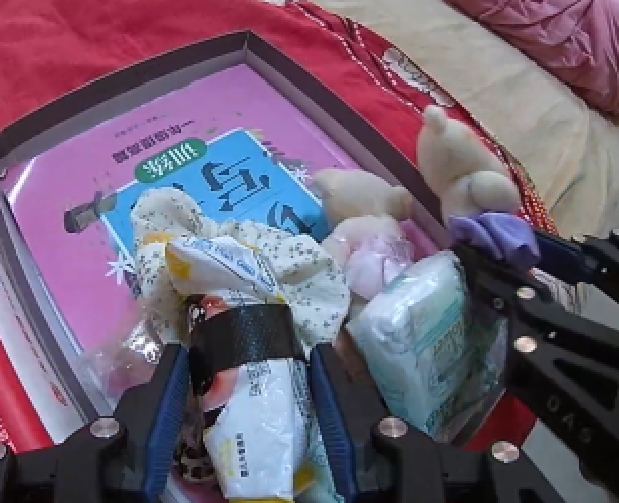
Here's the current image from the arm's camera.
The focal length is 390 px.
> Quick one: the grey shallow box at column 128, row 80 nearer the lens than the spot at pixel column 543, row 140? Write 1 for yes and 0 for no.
1
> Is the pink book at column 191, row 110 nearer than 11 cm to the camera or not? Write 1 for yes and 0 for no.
0
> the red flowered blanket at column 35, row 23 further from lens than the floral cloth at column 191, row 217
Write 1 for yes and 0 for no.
1
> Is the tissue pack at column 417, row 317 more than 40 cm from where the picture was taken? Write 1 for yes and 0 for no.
0
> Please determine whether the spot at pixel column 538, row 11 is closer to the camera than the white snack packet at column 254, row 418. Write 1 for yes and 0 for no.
0
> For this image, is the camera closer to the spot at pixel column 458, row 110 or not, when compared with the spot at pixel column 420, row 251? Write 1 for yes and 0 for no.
0
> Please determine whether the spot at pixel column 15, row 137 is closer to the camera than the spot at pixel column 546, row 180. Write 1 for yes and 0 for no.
1
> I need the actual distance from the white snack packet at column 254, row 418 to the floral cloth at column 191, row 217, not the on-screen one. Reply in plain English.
Best guess: 9.0 cm.
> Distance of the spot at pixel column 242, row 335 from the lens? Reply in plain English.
The depth is 10.9 cm.
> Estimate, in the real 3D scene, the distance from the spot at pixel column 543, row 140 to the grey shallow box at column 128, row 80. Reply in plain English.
It's about 43.2 cm.
